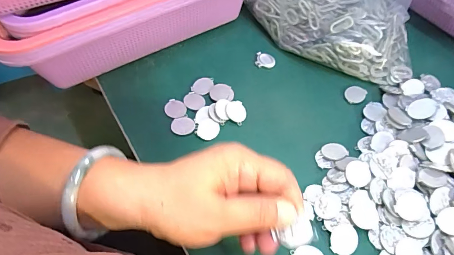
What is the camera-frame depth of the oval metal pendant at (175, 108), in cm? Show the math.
Edge pixels: (164, 108), (186, 108)
Real size across the view ≈ 2.5 cm
Size in pixels = 186 - 164 = 22 px
Focal length ≈ 340 px
Distance = focal length * real size / size in pixels = 340 * 2.5 / 22 = 38.6 cm
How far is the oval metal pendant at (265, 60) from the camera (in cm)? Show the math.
Edge pixels: (254, 62), (275, 62)
Real size across the view ≈ 2.6 cm
Size in pixels = 275 - 254 = 21 px
Distance = focal length * real size / size in pixels = 340 * 2.6 / 21 = 42.1 cm
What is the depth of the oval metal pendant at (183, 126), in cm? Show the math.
Edge pixels: (170, 126), (195, 126)
Real size across the view ≈ 2.6 cm
Size in pixels = 195 - 170 = 25 px
Distance = focal length * real size / size in pixels = 340 * 2.6 / 25 = 35.4 cm
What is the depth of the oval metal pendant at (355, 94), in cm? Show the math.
Edge pixels: (343, 94), (367, 94)
Real size across the view ≈ 2.6 cm
Size in pixels = 367 - 343 = 24 px
Distance = focal length * real size / size in pixels = 340 * 2.6 / 24 = 36.8 cm
